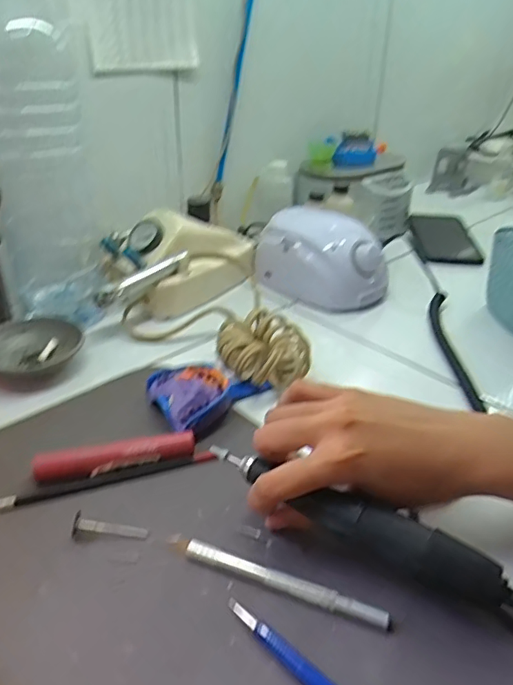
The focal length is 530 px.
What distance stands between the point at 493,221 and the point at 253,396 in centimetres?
66.6

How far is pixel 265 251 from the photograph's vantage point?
0.624 meters

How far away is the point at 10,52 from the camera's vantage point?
0.410 meters

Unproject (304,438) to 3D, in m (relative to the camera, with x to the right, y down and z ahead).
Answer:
(0.027, 0.054, 0.302)

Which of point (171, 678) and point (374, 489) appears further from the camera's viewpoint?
point (374, 489)

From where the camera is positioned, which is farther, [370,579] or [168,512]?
[168,512]

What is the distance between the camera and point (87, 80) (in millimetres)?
533

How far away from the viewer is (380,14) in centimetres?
81.2

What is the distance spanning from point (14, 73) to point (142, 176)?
21.2 centimetres

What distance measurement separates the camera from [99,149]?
0.573 m

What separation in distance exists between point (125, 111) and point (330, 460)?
0.468 meters

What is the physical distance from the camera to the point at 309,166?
752mm

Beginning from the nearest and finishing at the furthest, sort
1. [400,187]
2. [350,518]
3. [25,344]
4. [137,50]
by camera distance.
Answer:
1. [350,518]
2. [25,344]
3. [137,50]
4. [400,187]

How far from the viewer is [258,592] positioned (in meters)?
0.291

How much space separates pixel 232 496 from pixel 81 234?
30.7 centimetres

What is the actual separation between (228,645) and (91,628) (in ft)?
0.237

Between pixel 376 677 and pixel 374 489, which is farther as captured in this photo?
pixel 374 489

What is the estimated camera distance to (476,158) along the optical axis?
981mm

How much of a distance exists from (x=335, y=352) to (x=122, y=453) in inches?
10.89

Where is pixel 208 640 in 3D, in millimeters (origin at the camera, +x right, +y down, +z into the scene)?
(-24, 151, 271)

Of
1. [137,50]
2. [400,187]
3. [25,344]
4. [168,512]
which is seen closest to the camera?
[168,512]

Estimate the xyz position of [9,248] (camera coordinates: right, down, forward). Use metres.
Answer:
(-0.229, -0.087, 0.495)

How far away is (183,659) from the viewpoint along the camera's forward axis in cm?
26.3
